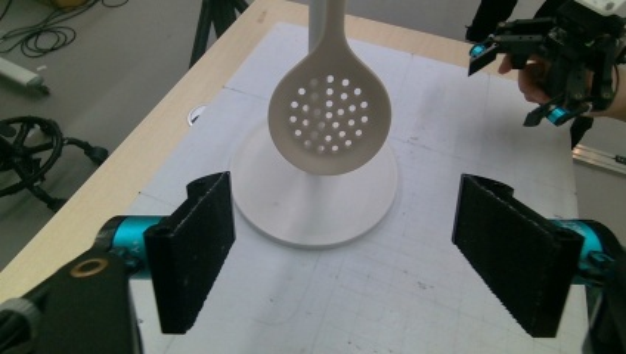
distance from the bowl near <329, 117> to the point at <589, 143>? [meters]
1.437 m.
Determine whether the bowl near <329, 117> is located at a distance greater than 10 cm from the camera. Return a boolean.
True
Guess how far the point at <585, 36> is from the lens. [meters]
0.333 m.
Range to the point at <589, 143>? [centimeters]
123.5 cm.
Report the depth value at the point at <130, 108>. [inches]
51.6 in.
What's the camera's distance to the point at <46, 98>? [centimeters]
133.2 cm.
